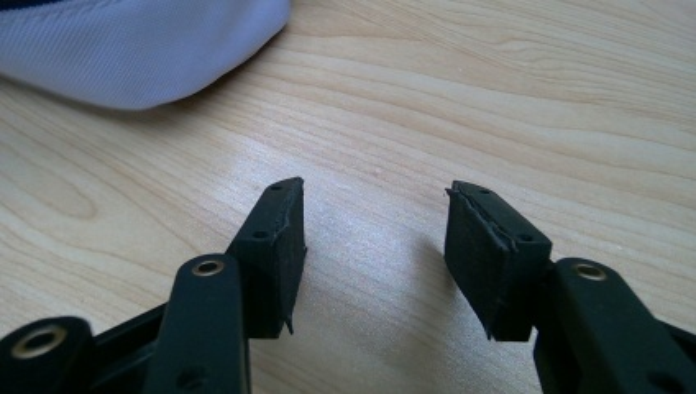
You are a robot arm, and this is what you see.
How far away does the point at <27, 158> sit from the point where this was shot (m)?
0.118 m or so.
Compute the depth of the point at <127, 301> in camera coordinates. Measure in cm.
The depth is 9.7 cm.
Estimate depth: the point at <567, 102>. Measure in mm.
Approximately 148 mm.
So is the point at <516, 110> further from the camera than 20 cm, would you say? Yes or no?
no
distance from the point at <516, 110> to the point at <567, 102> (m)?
0.025 m
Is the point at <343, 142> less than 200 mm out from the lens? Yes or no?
yes
